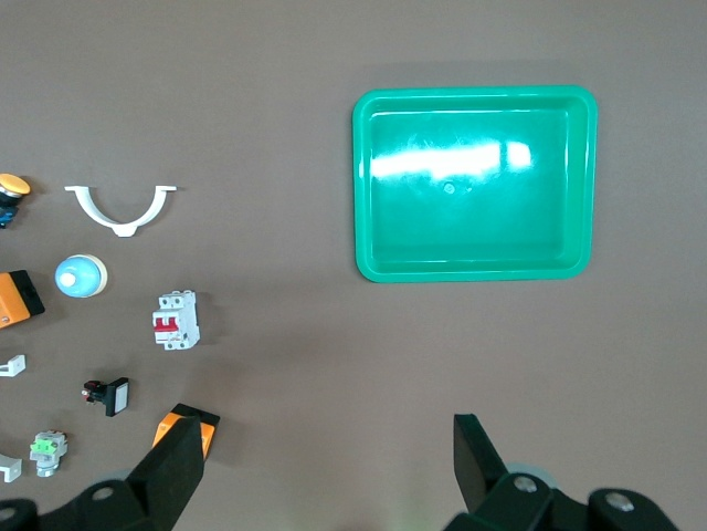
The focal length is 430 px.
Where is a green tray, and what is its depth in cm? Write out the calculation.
Position in the image: (475, 271)
Endpoints: (354, 186), (594, 182)
Size in the image = √((594 - 354)² + (186 - 182)²) = 240 px
Actual size ≈ 33.1 cm
Distance from the camera = focal length · actual size / size in the image = 430 · 33.1 / 240 = 59.3 cm
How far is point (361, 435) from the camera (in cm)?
66.9
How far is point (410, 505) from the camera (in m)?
0.684
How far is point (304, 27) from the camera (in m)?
0.588
